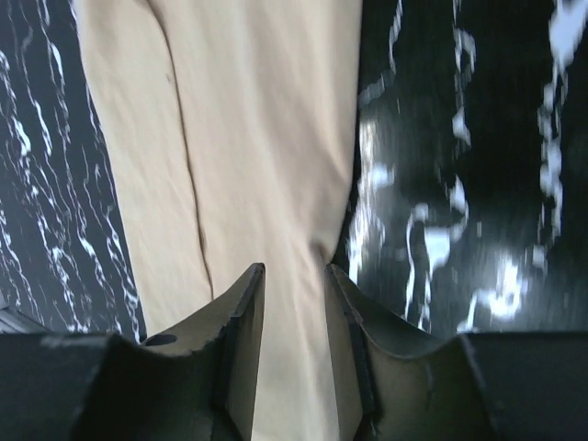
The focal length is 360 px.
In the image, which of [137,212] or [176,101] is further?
[137,212]

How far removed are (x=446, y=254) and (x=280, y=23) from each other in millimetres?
152

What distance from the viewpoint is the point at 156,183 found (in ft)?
0.96

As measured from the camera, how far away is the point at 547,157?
0.504ft

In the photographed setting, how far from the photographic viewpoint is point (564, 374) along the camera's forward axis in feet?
0.10

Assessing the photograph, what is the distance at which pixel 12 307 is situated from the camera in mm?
600

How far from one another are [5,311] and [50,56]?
0.53m

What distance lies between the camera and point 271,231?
0.24m

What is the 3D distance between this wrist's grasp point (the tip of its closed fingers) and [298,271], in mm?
95

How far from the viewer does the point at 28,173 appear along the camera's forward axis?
41.3 centimetres

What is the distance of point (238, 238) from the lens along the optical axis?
0.27 metres

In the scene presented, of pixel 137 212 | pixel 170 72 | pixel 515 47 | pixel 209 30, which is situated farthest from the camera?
pixel 137 212

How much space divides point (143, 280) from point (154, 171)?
119 mm

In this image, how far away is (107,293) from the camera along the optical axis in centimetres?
40.4

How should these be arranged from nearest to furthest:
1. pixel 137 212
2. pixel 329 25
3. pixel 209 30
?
pixel 329 25
pixel 209 30
pixel 137 212

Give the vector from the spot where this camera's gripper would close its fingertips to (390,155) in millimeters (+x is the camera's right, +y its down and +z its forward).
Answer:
(51, -55, 39)

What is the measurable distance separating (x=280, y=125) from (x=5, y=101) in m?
0.36

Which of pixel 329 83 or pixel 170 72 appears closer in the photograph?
pixel 329 83

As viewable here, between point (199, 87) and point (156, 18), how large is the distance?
56 mm

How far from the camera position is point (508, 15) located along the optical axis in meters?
0.14

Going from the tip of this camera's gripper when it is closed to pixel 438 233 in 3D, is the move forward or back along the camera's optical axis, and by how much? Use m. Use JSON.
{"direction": "forward", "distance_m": 0.039}

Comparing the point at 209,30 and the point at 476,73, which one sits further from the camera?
the point at 209,30

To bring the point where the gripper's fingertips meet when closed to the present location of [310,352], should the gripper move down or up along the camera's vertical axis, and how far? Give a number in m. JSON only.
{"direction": "down", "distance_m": 0.075}

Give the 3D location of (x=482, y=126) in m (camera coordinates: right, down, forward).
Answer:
(0.084, -0.045, 0.162)

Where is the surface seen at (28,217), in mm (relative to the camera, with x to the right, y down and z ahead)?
(-342, -9, 451)

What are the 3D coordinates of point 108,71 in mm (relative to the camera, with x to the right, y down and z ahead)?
(-149, -121, 280)

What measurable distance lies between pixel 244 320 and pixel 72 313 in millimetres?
490
